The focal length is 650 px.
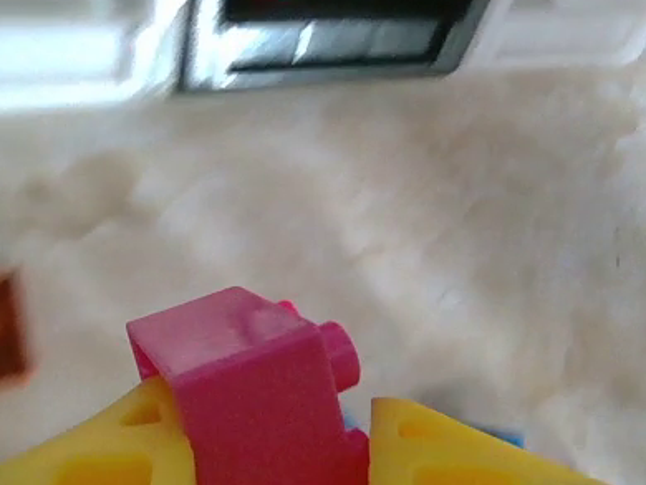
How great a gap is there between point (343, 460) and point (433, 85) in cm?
24.8

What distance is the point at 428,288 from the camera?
0.933ft

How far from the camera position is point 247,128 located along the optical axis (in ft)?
0.812

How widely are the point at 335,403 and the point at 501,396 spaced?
23.6 cm

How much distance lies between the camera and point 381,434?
0.081 metres

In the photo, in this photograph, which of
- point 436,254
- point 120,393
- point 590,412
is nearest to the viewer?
point 120,393

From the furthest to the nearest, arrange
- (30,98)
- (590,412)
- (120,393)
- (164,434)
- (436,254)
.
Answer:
(590,412) → (436,254) → (120,393) → (30,98) → (164,434)

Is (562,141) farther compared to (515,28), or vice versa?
(562,141)

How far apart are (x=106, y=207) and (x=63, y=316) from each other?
3.9 cm

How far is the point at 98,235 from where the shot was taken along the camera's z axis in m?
0.215

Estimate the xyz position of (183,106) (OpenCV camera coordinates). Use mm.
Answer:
(-52, -50, 235)

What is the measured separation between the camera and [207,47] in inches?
7.66

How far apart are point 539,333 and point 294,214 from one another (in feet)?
0.454

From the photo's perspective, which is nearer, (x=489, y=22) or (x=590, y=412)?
(x=489, y=22)

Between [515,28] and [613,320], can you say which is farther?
[613,320]

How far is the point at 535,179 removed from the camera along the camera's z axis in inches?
12.80

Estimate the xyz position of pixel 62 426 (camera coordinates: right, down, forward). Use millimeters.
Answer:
(-83, 58, 205)

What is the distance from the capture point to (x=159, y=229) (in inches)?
8.92

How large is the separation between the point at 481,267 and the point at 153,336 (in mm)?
229

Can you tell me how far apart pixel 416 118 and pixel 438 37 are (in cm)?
5.0

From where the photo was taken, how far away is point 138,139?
0.225 meters

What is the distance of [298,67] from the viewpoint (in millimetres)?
222

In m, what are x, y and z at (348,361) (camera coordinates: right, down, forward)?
(0.003, 0.015, 0.087)
